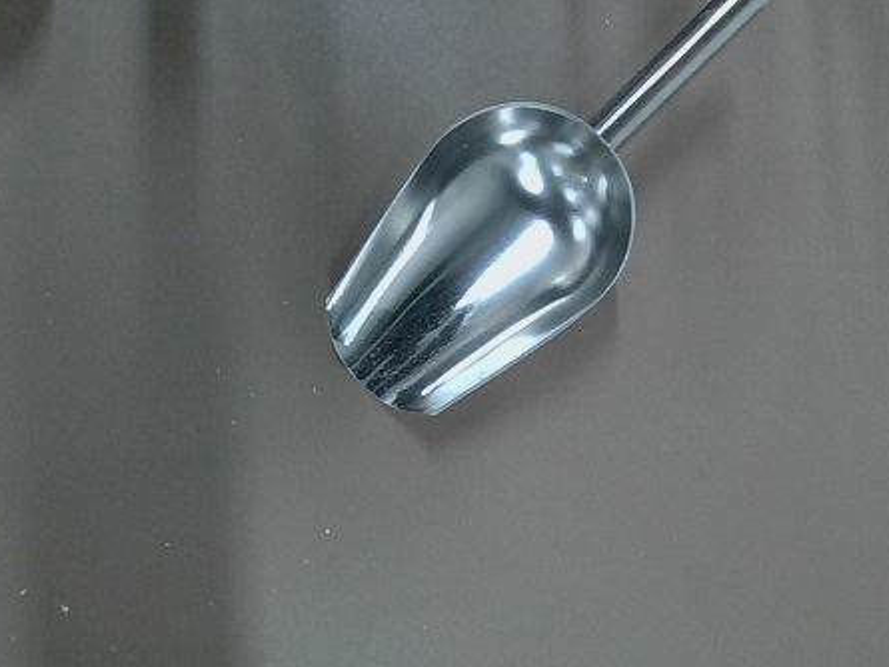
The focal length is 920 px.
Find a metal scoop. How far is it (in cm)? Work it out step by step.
Pixel: (502, 240)
Edge pixels: (489, 111), (628, 249)
Span in pixels = sqrt((628 - 489)**2 + (249 - 111)**2) = 196 px
True span ~ 8.3 cm
Depth = focal length * true span / span in pixels = 920 * 8.3 / 196 = 39.0 cm
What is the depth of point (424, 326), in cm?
39.9
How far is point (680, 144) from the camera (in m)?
0.437
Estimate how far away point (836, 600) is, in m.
0.425
